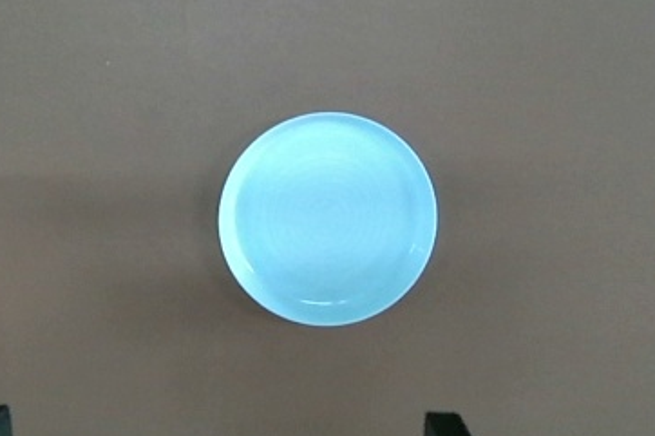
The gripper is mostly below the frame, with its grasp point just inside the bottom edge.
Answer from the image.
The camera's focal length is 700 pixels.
**what sideways move puts the gripper in line with the blue plate at pixel (328, 216)? In cm, please.**
right 6.5

**After going 18 cm forward, am I still short of the blue plate at pixel (328, 216)? True or false?**
True

